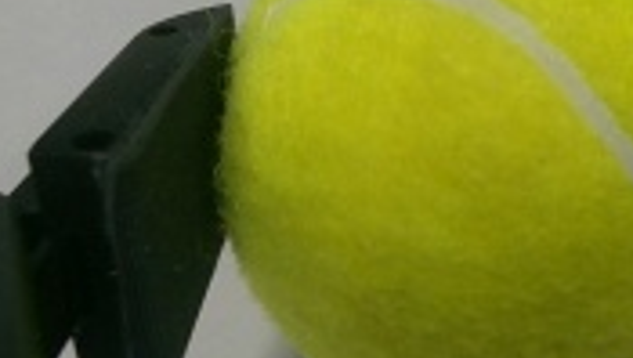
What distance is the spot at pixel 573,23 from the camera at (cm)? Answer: 7.3 cm
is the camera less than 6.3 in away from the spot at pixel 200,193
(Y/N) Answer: Y
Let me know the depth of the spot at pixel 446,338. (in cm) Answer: 8.1 cm
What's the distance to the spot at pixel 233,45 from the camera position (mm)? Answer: 105 mm
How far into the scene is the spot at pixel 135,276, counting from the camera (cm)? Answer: 8.2 cm
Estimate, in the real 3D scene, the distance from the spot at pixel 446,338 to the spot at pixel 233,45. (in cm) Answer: 4.9 cm
